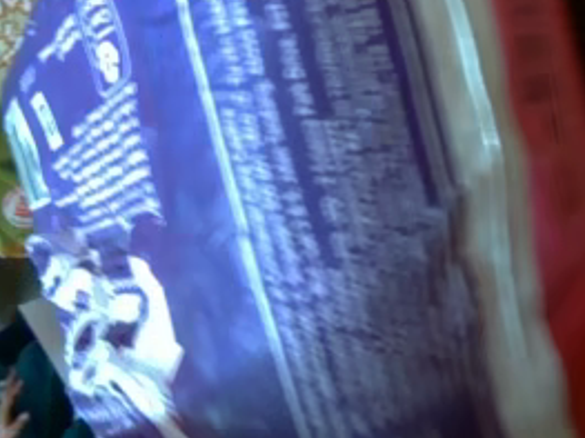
> What's the depth of pixel <477, 314> in this frame? Answer in centimeters. Tell me briefly.
The depth is 7.9 cm.
> I want to know how far pixel <474, 327> is from the camera. Answer in centimeters. Tell me briefly.
I'd say 7.9 cm.
> How far is pixel <205, 307> from me, looking through this camera? Answer in centimeters. Tell me briefly.
Depth: 9.6 cm.
> How far off is pixel <412, 250> from whoever took this picture? Answer in centimeters. Tell me briefly.
7.9 cm, roughly.
> What distance separates pixel <554, 90> from the camera? Answer in centimeters. Tell me briefly.
It's 8.2 cm away.
